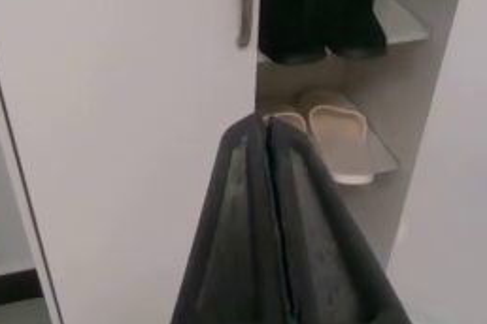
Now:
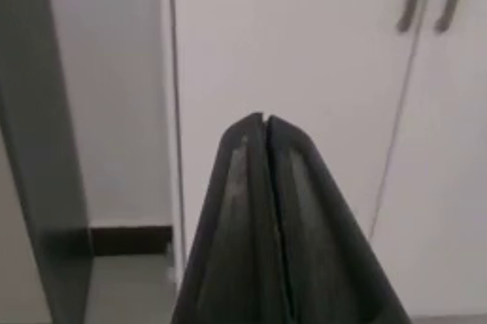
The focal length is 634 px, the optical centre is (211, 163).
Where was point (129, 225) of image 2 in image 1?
[1, 272]
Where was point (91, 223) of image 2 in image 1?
out of view
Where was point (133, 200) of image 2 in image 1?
[2, 246]
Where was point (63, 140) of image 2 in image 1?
out of view
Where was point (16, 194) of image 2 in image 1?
out of view
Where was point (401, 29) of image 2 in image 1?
[240, 45]
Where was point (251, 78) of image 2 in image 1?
[92, 114]
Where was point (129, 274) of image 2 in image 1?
out of view
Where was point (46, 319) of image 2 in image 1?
out of view
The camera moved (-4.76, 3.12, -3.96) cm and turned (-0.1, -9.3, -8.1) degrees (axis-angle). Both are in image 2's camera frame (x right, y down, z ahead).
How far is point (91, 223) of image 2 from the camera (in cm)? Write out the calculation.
Match in image 1: out of view, so can't triangulate
Depth by eye ≈ 113.8 cm
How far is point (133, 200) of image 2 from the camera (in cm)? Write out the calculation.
Match in image 1: (2, 246)
Lens distortion: small
Corrected for the turn = (2, 246) rotated by (0.1, 9.3, 8.1) degrees = (102, 220)
Parallax in x = 102 − 133 = -31 px
Pixels from centre = 102 − 211 = -109 px
Depth = (focal length × move right − pixels from centre × move ahead) / parallax = (634 × (-4.76) − (-109) × (-3.96)) / (-31) = (-3017.84 − 431.64) / (-31) = -3449.48 / (-31) = 111.3 cm
